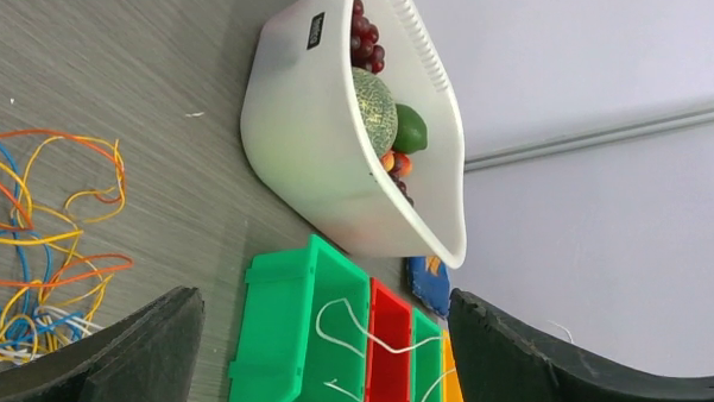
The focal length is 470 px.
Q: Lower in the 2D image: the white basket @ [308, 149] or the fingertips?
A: The fingertips
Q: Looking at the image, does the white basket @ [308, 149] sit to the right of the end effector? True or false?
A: False
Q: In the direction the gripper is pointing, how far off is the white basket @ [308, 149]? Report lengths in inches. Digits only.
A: 10.1
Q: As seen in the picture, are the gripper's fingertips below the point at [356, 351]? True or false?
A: False
